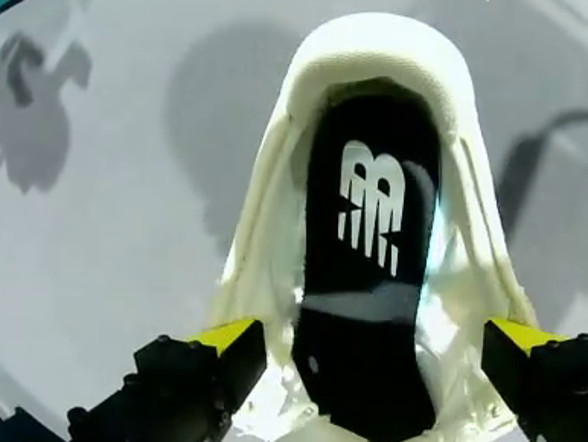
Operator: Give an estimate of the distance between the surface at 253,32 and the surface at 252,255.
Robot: distance from the surface at 253,32 to the surface at 252,255 is roughly 5.7 inches
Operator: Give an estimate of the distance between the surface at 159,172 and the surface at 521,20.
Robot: distance from the surface at 159,172 to the surface at 521,20 is roughly 10.4 inches
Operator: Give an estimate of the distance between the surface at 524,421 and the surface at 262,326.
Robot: distance from the surface at 524,421 to the surface at 262,326 is roughly 3.6 inches
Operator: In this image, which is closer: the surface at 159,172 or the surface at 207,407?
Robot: Measured from the camera, the closer of the surface at 159,172 and the surface at 207,407 is the surface at 207,407.
